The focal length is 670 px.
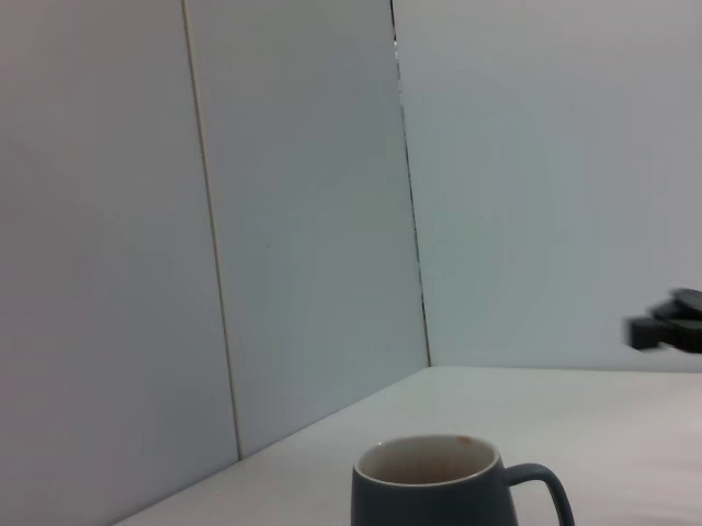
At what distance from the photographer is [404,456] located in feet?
1.307

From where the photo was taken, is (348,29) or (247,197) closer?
(247,197)

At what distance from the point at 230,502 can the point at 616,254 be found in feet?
1.789

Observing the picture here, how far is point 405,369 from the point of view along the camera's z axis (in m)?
0.944

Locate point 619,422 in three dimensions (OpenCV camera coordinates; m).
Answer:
(0.266, 0.152, 0.653)

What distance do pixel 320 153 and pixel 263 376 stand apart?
10.95 inches

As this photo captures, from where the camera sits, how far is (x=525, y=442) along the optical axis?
629 mm

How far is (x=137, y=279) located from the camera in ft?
1.913

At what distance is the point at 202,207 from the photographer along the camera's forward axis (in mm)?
647

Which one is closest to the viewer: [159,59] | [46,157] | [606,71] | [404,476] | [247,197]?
[404,476]

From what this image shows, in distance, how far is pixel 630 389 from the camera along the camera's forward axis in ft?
2.479

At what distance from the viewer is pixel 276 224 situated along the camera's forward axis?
2.419 ft

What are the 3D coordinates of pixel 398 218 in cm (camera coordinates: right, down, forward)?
(7.8, -6.8, 95.1)

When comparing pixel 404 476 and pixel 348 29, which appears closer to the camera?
pixel 404 476

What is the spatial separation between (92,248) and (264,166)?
9.16 inches

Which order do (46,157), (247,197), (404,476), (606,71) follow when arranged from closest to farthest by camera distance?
(404,476) < (46,157) < (247,197) < (606,71)

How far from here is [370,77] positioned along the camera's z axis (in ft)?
2.975

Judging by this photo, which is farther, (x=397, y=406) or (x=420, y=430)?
(x=397, y=406)

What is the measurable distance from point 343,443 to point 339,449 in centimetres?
1.9

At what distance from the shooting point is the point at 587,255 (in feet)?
2.783

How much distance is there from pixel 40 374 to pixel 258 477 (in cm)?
22.2

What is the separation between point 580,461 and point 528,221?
1.301ft

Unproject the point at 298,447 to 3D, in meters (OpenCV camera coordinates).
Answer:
(-0.047, 0.189, 0.697)
